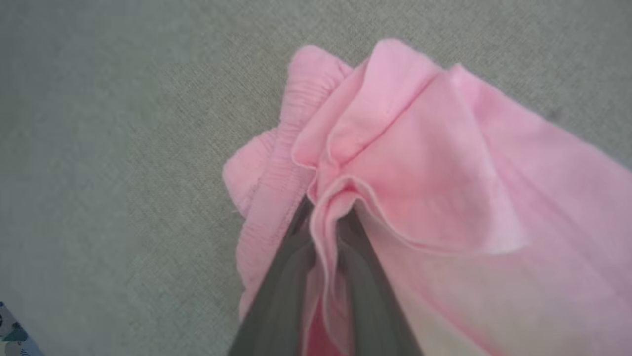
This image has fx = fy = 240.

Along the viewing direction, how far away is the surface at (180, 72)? 12.8 centimeters.
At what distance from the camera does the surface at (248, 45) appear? 12.7 centimeters.
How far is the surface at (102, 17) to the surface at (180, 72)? 6.2 centimeters.
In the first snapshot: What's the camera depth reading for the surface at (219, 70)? 12.7 centimeters.
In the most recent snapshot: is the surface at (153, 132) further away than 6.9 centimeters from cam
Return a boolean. True
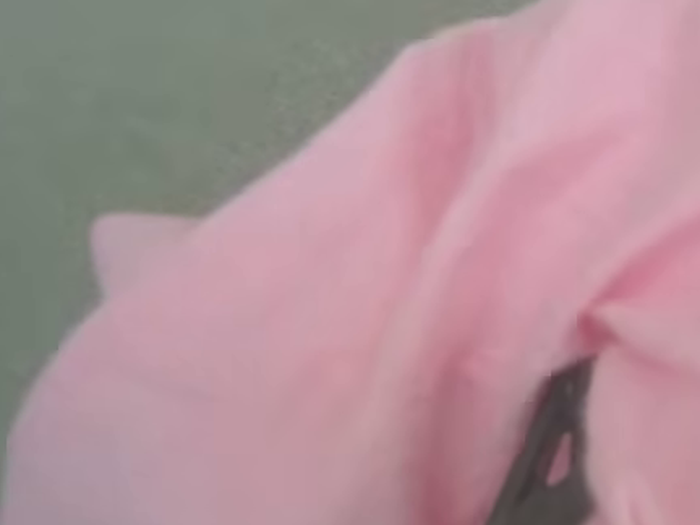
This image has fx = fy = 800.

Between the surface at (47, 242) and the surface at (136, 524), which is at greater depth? The surface at (47, 242).
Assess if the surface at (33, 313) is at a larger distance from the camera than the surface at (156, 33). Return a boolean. False
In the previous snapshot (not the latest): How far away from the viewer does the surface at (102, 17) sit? 13.3 centimeters.
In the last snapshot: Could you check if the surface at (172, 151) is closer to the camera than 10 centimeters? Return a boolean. False
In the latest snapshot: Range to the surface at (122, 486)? 11.6 centimeters.
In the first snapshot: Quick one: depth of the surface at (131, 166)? 12.8 centimeters.
